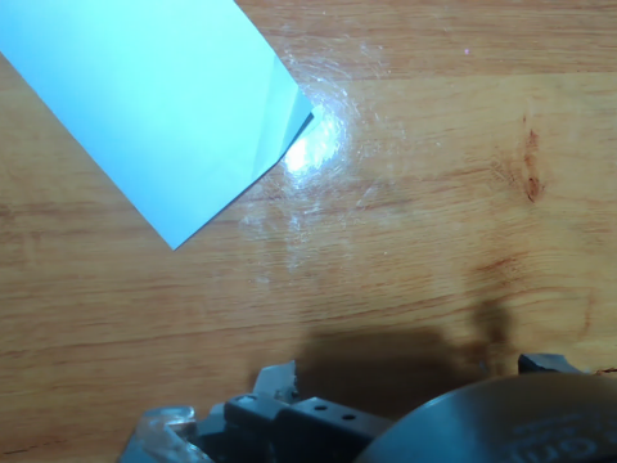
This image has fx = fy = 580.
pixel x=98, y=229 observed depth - 43 cm
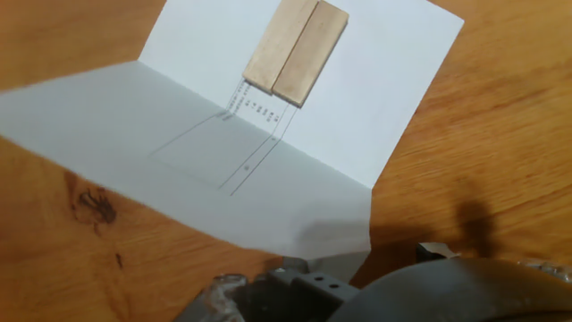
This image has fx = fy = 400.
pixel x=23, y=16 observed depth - 33 cm
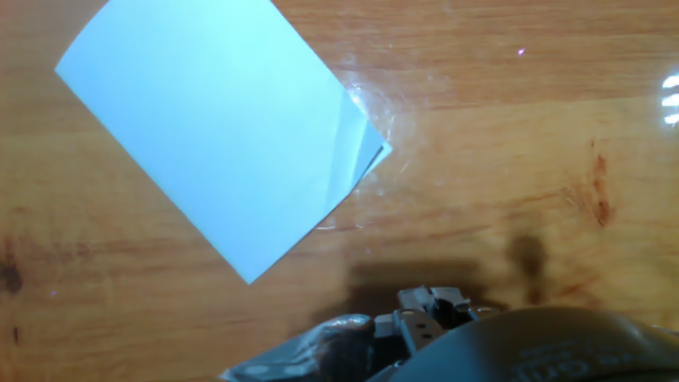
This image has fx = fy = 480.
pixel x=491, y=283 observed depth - 35 cm
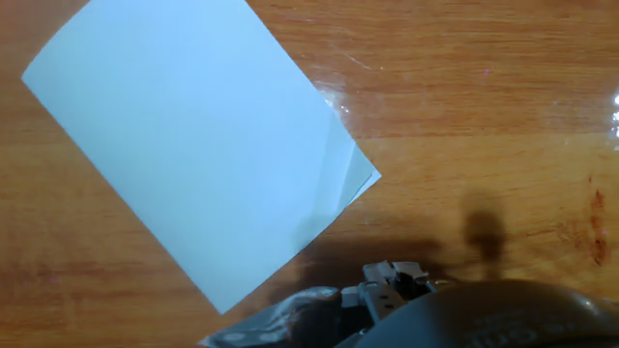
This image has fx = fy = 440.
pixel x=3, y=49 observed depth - 23 cm
